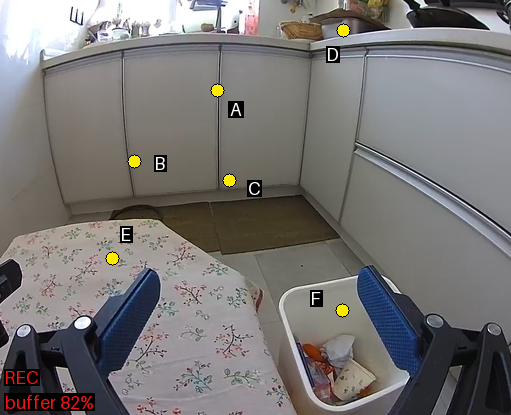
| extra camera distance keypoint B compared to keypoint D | 27 cm |
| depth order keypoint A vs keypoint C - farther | keypoint C |
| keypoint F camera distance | 43 cm |
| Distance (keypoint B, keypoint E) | 68 cm |
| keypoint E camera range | 43 cm |
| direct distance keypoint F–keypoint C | 84 cm |
